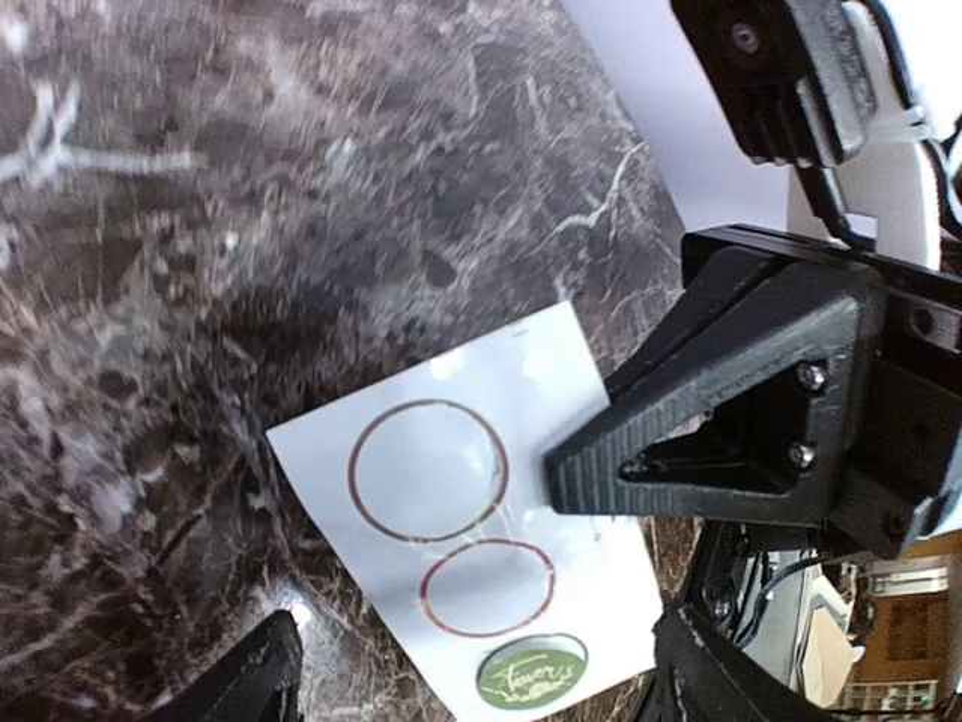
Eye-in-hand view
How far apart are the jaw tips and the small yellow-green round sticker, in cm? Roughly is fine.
The fingertips are 4 centimetres from the small yellow-green round sticker.
